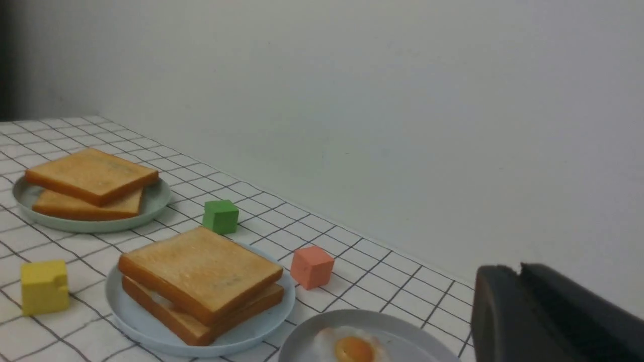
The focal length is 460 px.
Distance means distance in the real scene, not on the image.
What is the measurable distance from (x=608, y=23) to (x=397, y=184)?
309 millimetres

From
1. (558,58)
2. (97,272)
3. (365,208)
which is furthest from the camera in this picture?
(365,208)

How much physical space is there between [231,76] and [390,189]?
32.7 centimetres

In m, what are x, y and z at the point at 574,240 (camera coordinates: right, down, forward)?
(0.291, 0.062, 0.550)

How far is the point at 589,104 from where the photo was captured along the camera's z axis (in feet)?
1.689

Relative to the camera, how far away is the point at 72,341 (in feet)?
1.282

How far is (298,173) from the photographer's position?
729mm

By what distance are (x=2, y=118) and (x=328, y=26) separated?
942mm

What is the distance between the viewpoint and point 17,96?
1.080m

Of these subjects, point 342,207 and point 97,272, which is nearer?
point 97,272

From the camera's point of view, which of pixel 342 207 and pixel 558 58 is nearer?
pixel 558 58

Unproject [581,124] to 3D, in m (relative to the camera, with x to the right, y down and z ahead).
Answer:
(0.284, -0.074, 0.523)

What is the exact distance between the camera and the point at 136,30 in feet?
2.758

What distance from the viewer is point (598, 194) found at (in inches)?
20.79

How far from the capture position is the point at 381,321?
1.589 feet

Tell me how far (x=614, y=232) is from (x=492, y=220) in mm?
134

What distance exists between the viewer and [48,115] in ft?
3.393

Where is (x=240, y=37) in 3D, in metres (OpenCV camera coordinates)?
(-0.145, -0.242, 0.729)

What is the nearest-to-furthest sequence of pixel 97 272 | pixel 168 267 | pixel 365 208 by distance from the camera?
pixel 168 267
pixel 97 272
pixel 365 208

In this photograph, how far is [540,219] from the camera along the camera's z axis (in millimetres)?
564

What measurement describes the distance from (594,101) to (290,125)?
0.413 metres

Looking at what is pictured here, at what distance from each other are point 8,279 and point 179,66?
1.564 ft

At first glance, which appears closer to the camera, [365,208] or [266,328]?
[266,328]
